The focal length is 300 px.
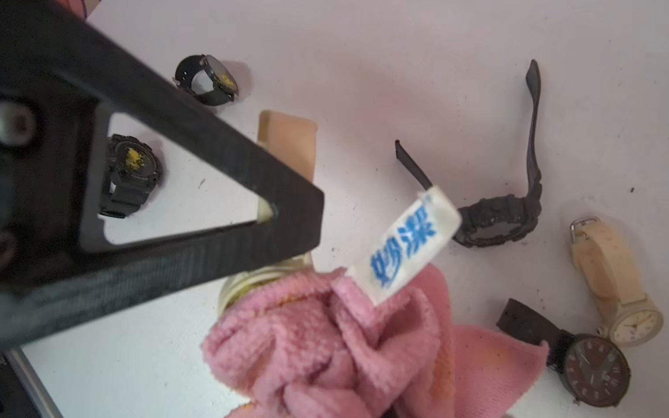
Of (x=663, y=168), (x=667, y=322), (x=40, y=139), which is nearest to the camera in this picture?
(x=40, y=139)

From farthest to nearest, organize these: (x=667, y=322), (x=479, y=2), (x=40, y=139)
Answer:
(x=479, y=2) → (x=667, y=322) → (x=40, y=139)

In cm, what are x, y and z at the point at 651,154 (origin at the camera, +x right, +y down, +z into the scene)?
(24.0, -3.8, 21.2)

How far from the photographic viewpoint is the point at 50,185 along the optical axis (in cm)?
6.6

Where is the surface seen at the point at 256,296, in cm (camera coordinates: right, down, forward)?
(-2.1, 2.3, 8.2)

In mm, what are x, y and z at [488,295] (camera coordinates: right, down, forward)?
(115, 60, 214)

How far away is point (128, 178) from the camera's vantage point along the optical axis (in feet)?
0.960

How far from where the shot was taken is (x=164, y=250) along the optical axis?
0.072 metres

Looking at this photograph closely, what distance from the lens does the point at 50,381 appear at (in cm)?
29.1

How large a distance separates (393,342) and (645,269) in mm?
232

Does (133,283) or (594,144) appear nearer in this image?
(133,283)

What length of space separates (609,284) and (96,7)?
651 millimetres

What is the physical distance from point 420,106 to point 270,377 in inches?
9.92

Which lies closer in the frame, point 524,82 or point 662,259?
point 662,259

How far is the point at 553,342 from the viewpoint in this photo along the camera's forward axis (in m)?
0.181

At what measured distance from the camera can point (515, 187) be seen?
230 millimetres

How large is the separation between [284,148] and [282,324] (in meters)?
0.047

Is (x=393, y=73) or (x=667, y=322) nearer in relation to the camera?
(x=667, y=322)

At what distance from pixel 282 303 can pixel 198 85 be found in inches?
12.12

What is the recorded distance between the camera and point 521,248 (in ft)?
0.713

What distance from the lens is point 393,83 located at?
0.932 feet

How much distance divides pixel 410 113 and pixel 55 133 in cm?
25.0

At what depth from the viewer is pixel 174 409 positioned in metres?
0.252
